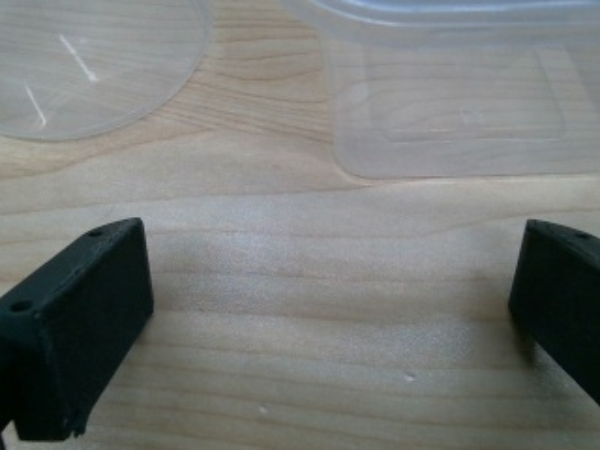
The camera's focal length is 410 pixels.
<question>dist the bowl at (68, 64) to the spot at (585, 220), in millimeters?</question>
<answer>About 165 millimeters.</answer>
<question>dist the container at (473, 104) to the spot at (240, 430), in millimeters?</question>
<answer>About 114 millimeters.</answer>
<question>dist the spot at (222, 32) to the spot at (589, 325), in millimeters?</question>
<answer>About 134 millimeters.</answer>
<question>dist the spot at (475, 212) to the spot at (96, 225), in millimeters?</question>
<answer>About 103 millimeters.</answer>
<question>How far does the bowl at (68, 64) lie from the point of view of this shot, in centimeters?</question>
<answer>About 13.3 centimeters.</answer>
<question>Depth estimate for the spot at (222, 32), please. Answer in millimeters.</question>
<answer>About 141 millimeters.</answer>
